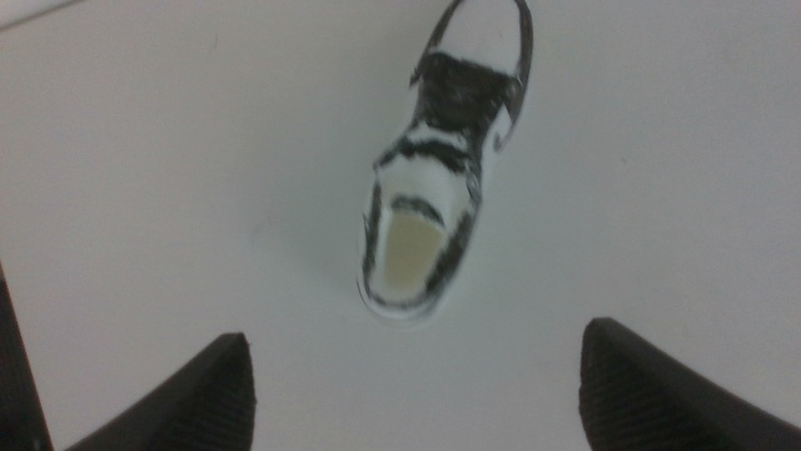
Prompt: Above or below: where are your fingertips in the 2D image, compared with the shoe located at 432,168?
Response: The fingertips appear below the shoe located at 432,168 in the 2D image.

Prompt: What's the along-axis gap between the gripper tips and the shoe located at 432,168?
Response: Something like 0.119m.

